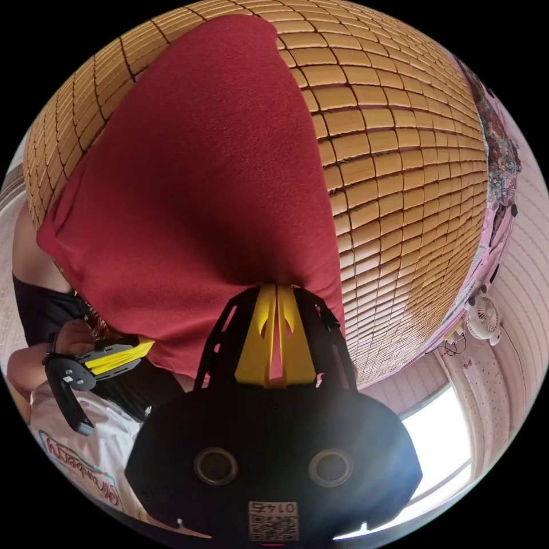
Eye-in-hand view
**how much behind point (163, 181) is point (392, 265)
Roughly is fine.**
Estimated 124 mm.

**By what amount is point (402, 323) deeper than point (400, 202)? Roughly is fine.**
by 186 mm

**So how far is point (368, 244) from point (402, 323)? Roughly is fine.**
approx 313 mm

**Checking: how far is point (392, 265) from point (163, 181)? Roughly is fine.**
Estimated: 304 mm.

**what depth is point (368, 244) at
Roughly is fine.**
I'd estimate 187 mm.

